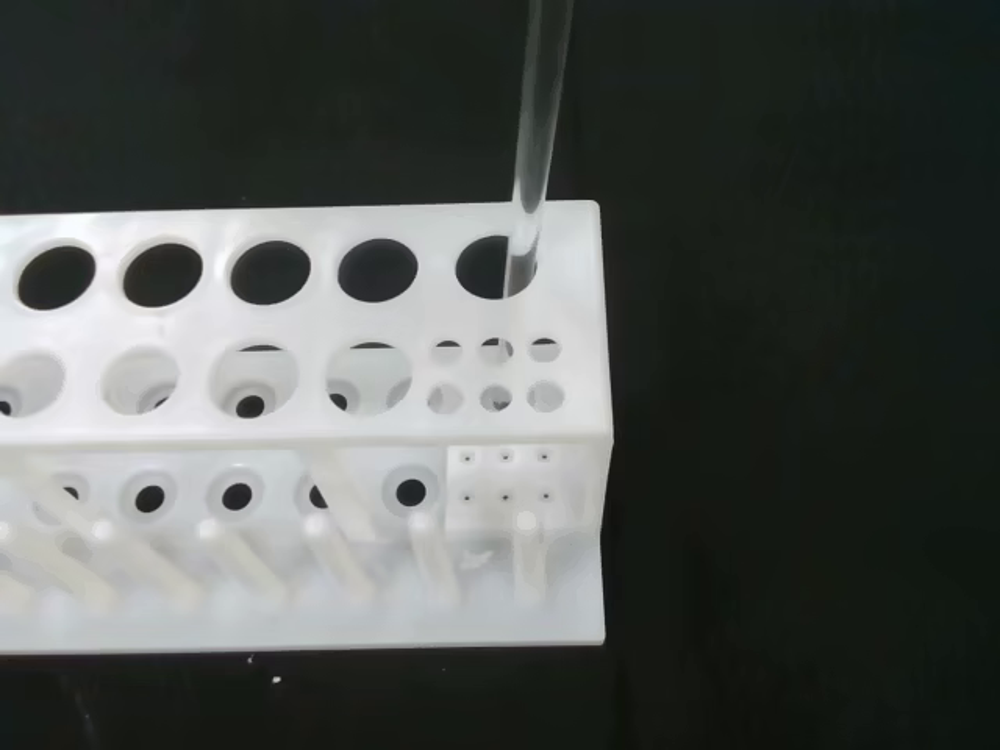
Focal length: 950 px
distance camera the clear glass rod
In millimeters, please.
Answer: It's 179 millimeters away.
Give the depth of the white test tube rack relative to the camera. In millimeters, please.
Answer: Approximately 231 millimeters.
